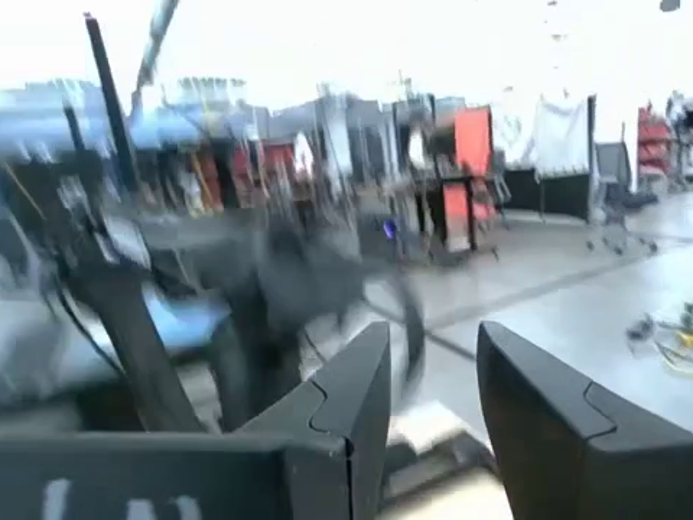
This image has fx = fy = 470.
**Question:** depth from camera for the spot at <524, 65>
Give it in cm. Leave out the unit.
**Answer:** 495.4

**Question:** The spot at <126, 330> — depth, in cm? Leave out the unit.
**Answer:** 51.6

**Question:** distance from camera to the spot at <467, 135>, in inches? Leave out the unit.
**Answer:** 184.2

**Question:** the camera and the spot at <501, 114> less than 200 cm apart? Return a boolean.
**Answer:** false

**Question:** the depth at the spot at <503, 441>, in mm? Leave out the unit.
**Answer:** 84

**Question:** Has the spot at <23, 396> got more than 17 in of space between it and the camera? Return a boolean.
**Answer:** true

